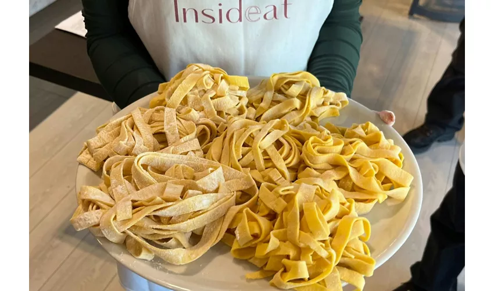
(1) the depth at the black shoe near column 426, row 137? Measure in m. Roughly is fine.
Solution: around 2.85 metres
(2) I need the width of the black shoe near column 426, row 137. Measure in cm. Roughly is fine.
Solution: around 11 centimetres
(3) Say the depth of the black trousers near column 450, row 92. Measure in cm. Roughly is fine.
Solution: around 273 centimetres
